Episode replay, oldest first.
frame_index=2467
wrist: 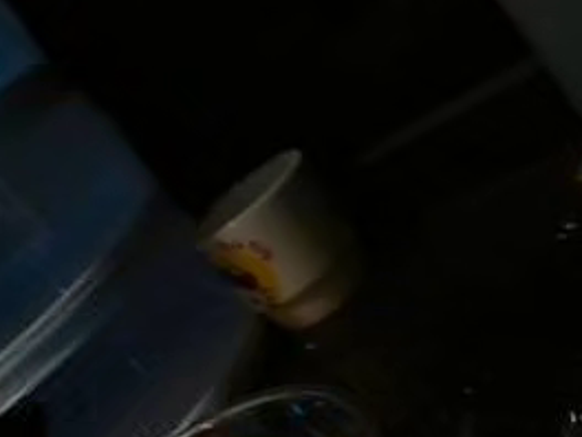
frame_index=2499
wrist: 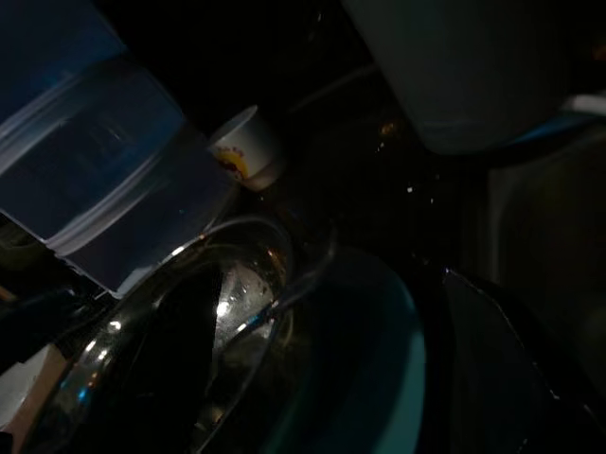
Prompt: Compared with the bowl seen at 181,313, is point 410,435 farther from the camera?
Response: yes

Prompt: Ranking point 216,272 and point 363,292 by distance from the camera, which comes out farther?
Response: The more distant is point 363,292.

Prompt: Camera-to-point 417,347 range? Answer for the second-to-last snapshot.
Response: Estimated at 43.5 centimetres.

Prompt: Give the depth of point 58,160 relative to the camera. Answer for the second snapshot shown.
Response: That's 40.1 centimetres.

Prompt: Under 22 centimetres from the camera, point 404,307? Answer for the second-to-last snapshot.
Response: no

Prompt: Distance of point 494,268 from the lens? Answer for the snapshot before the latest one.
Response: Its depth is about 44.9 centimetres.

